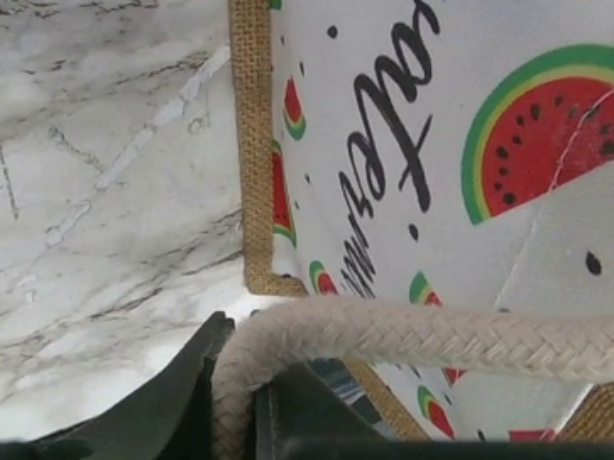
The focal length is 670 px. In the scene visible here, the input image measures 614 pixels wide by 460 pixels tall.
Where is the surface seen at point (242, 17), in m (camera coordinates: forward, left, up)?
(0.206, 0.020, 0.066)

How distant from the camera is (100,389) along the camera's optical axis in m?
0.287

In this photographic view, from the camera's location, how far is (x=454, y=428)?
7.09 inches

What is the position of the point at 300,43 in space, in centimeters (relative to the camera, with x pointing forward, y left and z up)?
(18.6, 0.2, 5.2)

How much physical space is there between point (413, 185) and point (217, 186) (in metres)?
0.113

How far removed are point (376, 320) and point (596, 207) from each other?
0.151 feet

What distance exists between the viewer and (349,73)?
0.543 ft

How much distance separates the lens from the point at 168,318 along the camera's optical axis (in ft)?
0.933

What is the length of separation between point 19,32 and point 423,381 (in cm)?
14.7

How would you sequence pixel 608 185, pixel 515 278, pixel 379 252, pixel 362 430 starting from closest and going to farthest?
1. pixel 362 430
2. pixel 608 185
3. pixel 515 278
4. pixel 379 252

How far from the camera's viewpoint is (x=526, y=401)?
148mm

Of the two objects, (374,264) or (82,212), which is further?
(82,212)

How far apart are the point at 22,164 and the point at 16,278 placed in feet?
0.152

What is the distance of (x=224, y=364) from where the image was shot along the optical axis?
10.2 cm

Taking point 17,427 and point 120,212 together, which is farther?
point 17,427

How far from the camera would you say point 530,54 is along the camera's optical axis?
117 mm

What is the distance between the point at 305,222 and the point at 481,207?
9.6 cm

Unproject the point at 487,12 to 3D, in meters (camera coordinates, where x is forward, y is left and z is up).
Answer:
(0.122, -0.033, 0.039)

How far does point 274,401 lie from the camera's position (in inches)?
3.57

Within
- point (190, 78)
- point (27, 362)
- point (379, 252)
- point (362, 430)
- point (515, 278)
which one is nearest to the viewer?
point (362, 430)

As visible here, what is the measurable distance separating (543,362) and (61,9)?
0.155 metres

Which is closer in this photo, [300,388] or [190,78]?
[300,388]

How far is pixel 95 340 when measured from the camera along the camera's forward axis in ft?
0.874
